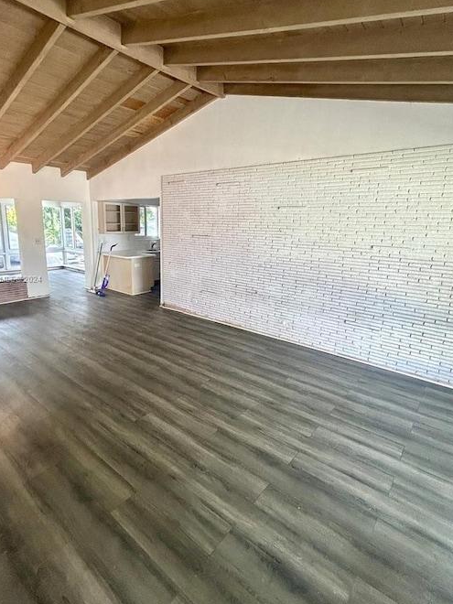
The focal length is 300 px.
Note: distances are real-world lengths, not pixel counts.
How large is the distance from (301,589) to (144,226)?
8.24m

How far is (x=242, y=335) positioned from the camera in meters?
4.96

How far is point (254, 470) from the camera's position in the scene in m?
2.36

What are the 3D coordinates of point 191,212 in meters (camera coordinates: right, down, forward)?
(-0.65, -1.66, 5.42)

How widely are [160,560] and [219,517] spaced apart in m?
0.40

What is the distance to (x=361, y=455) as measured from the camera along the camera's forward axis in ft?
8.46

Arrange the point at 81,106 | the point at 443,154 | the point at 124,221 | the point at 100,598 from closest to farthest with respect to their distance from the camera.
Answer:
the point at 100,598, the point at 443,154, the point at 81,106, the point at 124,221

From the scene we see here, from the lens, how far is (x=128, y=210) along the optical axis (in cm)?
787

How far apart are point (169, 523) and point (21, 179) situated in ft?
23.1

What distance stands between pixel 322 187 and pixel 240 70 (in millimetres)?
1828

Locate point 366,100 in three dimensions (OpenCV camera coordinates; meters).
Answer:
(1.66, -2.42, 3.51)

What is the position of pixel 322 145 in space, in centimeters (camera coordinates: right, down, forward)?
(126, -209, 393)

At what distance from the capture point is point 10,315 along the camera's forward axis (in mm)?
5645

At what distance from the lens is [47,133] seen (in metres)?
5.04

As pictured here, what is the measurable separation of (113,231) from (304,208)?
17.2ft

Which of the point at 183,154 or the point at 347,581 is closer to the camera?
the point at 347,581

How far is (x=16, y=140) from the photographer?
201 inches

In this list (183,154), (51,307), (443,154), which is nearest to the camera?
(443,154)

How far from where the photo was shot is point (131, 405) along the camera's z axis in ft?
9.95

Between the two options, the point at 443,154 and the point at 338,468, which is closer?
the point at 338,468

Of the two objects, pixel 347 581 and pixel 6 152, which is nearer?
pixel 347 581

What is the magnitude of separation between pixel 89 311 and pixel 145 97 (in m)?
3.96

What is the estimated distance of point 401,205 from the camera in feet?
11.6
